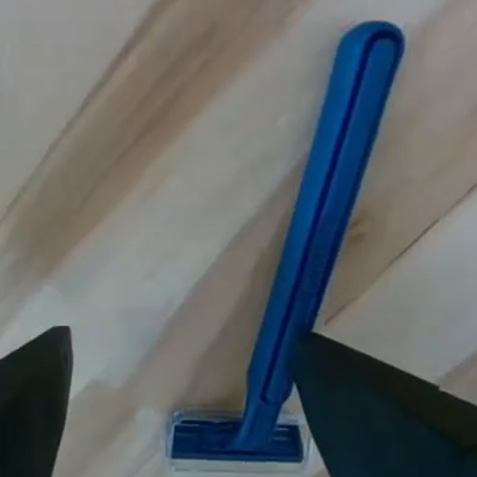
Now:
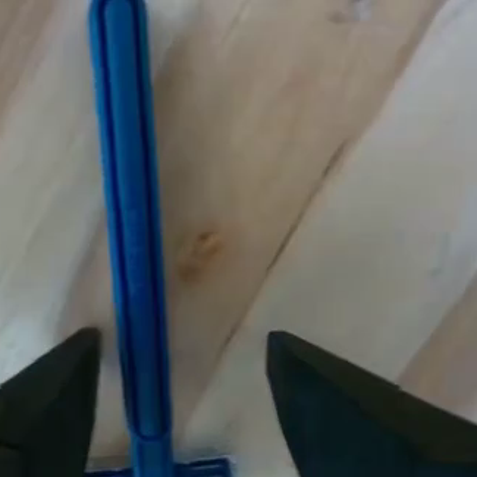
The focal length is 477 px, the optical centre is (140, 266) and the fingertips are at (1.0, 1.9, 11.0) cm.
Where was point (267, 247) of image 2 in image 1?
[400, 242]
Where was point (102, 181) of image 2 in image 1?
[298, 170]
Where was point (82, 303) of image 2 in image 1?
[229, 263]
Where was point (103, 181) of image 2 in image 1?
[305, 176]
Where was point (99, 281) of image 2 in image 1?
[254, 244]
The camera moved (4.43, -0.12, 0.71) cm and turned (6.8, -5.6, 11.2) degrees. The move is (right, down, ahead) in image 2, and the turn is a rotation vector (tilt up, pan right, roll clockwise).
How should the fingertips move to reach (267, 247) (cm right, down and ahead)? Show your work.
Same point in image 1: (400, 242)
Lens distortion: small
Corrected for the turn = (400, 242) rotated by (-6.8, 5.6, -11.2) degrees = (457, 241)
Shift in x = 457 - 267 = 190 px
Pixels from centre = 457 - 140 = 317 px
Depth = (focal length · move right - pixels from centre · move ahead) / shift = (477 · 4.43 - 317 · 0.71) / 190 = (2113.11 - 225.07) / 190 = 1888.04 / 190 = 9.9 cm
Right of the camera = (x - centre x) · depth / focal length = (267 - 140) · 9.9 / 477 = 2.6 cm
Down from the camera = (y - centre y) · depth / focal length = (247 - 266) · 9.9 / 477 = -0.4 cm
Offset = (right, down, depth) - fingertips = (2.6, -0.4, 9.9) - (1.0, 1.9, 11.0) = (1.6, -2.3, -1.1) cm
Between the fingers? no
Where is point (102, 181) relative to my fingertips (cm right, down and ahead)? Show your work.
Same point in image 1: (298, 170)
Lens distortion: small
Corrected for the turn = (298, 170) rotated by (-6.8, 5.6, -11.2) degrees = (331, 191)
Shift in x = 331 - 102 = 229 px
Pixels from centre = 331 - 140 = 191 px
Depth = (focal length · move right - pixels from centre · move ahead) / shift = (477 · 4.43 - 191 · 0.71) / 229 = (2113.11 - 135.61) / 229 = 1977.5 / 229 = 8.6 cm
Right of the camera = (x - centre x) · depth / focal length = (102 - 140) · 8.6 / 477 = -0.7 cm
Down from the camera = (y - centre y) · depth / focal length = (181 - 266) · 8.6 / 477 = -1.5 cm
Offset = (right, down, depth) - fingertips = (-0.7, -1.5, 8.6) - (1.0, 1.9, 11.0) = (-1.7, -3.4, -2.4) cm
Between the fingers? no
